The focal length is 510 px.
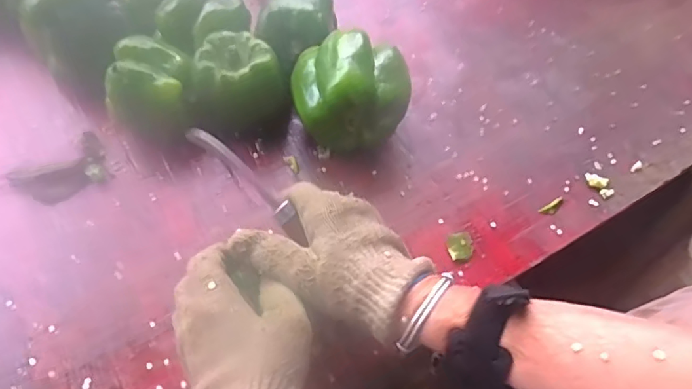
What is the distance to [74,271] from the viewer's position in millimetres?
427

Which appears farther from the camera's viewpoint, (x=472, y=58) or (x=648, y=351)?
(x=472, y=58)

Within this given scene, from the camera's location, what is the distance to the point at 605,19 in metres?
0.558

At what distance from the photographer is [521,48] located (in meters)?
0.547

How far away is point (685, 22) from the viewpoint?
55.4 centimetres

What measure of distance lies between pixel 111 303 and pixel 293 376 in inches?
7.90

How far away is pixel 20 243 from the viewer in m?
0.440

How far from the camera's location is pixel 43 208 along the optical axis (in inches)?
18.02

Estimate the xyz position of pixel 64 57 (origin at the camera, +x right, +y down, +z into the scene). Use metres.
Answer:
(-0.272, -0.132, 0.498)

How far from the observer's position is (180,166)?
0.469 metres

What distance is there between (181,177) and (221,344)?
21.1 cm

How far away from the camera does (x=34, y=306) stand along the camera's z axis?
413 millimetres

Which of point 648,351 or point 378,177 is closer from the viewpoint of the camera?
point 648,351

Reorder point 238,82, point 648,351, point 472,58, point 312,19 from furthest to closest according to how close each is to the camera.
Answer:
point 472,58 → point 312,19 → point 238,82 → point 648,351

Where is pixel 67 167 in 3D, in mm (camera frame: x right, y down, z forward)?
(-259, -25, 479)

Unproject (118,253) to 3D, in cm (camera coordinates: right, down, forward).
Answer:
(-19.1, 5.0, 43.3)

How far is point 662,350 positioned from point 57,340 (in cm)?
40.6

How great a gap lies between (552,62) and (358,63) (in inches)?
9.46

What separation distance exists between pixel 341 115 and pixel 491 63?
0.203m

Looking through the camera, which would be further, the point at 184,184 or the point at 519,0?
the point at 519,0

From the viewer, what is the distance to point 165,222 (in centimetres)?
44.7

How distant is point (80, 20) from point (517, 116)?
432mm

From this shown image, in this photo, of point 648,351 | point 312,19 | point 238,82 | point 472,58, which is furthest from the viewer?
point 472,58
